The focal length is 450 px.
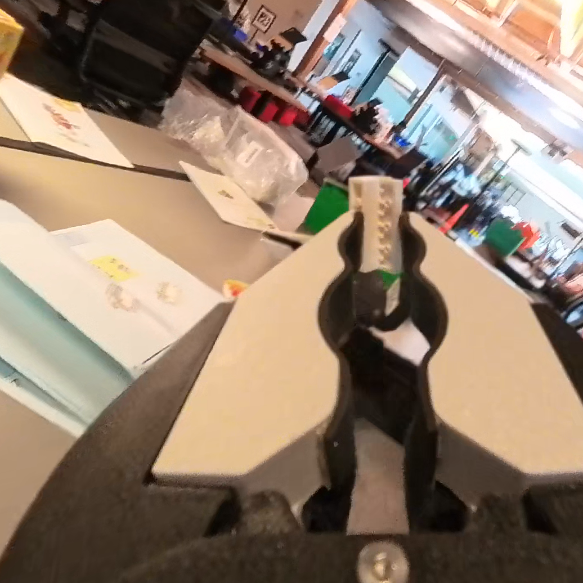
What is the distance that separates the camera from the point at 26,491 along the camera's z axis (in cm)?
29.1

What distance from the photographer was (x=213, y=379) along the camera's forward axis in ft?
0.275

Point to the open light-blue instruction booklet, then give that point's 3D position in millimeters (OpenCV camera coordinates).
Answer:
[23,294], at (-173, -1, 360)

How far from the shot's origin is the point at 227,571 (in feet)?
0.180

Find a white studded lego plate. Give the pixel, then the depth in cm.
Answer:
(376,196), 14.2 cm

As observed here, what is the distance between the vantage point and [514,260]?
166.02 inches

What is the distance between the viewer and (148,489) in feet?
0.228

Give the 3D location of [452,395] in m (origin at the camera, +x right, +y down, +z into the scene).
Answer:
(0.027, 0.017, 0.072)

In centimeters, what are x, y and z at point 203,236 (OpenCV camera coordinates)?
(-10.7, -8.0, 66.0)

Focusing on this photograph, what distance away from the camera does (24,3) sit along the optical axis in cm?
389.0

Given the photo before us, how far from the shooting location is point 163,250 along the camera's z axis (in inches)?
22.41

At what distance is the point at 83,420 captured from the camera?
339 millimetres

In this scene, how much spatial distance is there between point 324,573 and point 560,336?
0.192ft
